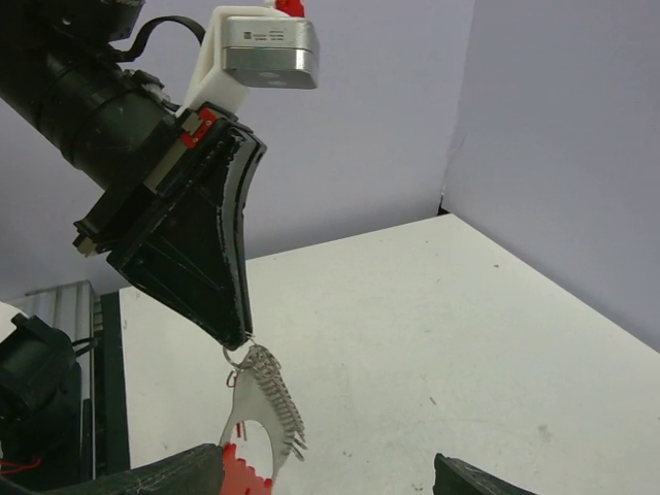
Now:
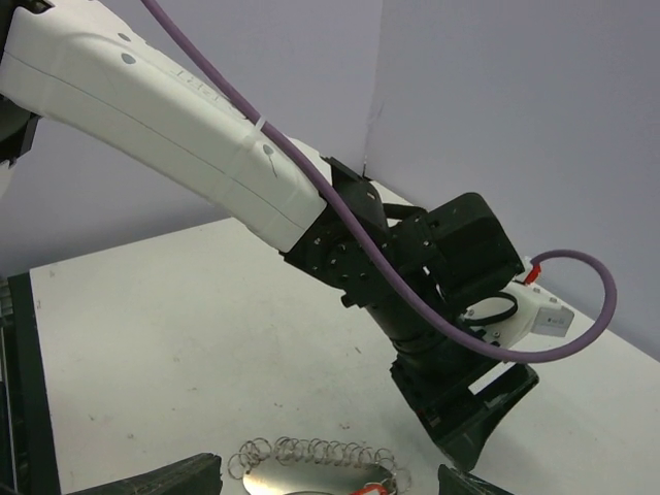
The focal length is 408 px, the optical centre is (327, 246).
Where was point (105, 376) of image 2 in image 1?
[179, 403]
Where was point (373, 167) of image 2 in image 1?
[451, 200]
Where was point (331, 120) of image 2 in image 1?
[409, 150]
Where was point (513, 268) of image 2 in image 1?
moved
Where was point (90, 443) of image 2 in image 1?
hidden
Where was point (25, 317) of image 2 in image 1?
[112, 335]
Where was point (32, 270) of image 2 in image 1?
[121, 290]
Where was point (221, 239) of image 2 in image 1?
[294, 270]
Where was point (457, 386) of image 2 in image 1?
moved
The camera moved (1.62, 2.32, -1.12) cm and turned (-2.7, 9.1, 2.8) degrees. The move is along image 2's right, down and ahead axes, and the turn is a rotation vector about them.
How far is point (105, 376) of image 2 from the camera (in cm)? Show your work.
In image 1: (179, 403)
Lens distortion: small
Corrected for the turn = (179, 403) rotated by (2.7, -9.1, -2.8) degrees = (112, 401)
Parallax in y = 401 - 376 = 25 px
Pixels from centre = 401 - 246 = 155 px
Depth = (focal length * move down - pixels from centre * move ahead) / parallax = (408 * 2.32 - 155 * (-1.12)) / 25 = (946.56 - (-173.6)) / 25 = 1120.16 / 25 = 44.8 cm
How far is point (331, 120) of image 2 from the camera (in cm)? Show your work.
In image 1: (409, 150)
Lens distortion: small
Corrected for the turn = (409, 150) rotated by (2.7, -9.1, -2.8) degrees = (339, 129)
Parallax in y = 129 - 120 = 9 px, too small to triangulate
Depth by eye ~ 85.3 cm
